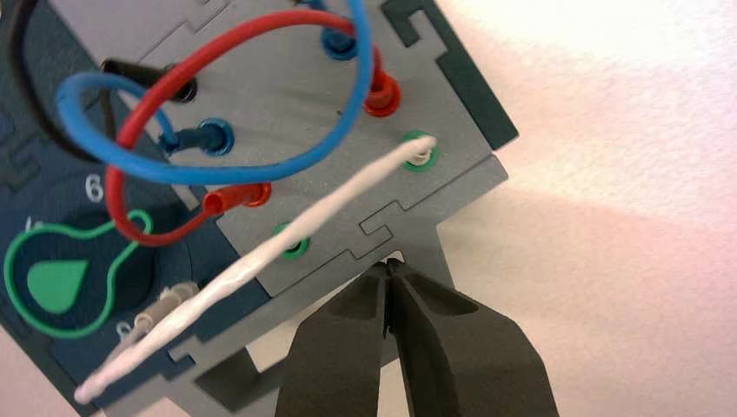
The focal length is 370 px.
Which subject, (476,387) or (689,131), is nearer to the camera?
(476,387)

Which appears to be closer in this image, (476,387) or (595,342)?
(476,387)

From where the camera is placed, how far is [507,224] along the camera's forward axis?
21.9 cm

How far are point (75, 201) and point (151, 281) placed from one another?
0.143 ft

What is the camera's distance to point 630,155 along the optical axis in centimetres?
20.6

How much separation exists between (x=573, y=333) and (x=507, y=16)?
192mm

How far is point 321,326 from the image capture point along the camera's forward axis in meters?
0.081

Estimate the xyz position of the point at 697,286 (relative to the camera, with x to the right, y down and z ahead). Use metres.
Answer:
(0.195, 0.047, 0.217)

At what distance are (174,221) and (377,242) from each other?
3.20 inches

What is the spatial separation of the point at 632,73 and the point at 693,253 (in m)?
0.111

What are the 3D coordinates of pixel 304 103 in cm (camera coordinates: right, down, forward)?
(-2.3, -3.8, 13.5)

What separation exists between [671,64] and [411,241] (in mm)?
180

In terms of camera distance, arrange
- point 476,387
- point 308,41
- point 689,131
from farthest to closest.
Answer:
point 689,131 > point 308,41 > point 476,387

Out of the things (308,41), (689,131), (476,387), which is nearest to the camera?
(476,387)

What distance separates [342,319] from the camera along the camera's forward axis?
3.35 inches

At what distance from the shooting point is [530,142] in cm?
20.9

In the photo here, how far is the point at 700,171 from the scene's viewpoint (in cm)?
20.4

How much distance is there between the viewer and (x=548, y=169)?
21.1cm

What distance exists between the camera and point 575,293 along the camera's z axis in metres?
0.224

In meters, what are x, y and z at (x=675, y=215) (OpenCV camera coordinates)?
(0.177, 0.005, 0.210)

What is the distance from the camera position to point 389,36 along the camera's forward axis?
0.421 feet

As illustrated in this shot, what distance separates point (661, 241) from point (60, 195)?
0.997 feet

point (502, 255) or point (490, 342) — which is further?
point (502, 255)
